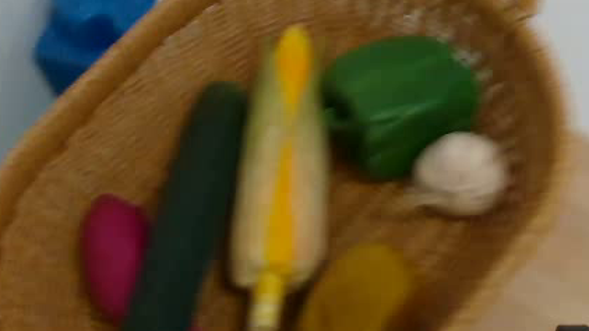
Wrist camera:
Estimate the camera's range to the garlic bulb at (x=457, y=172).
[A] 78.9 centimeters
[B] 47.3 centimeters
B
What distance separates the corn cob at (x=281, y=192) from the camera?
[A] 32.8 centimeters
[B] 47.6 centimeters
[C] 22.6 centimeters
B
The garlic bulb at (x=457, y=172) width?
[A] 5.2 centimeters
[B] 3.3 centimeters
A
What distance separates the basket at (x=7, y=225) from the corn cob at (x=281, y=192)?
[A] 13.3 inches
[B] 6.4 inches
B
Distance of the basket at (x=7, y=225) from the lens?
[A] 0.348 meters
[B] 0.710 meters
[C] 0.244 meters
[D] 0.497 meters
D
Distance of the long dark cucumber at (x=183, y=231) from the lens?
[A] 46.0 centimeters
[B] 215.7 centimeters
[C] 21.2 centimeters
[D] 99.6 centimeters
A
